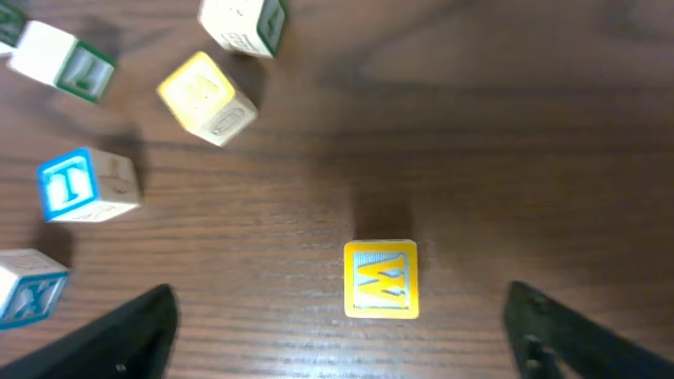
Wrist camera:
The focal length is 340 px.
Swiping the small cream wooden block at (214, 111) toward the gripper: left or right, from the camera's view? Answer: Right.
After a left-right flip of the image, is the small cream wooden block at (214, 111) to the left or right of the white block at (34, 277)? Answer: Left.
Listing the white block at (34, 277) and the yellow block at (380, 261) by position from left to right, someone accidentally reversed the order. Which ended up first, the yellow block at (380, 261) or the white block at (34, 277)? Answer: The yellow block.
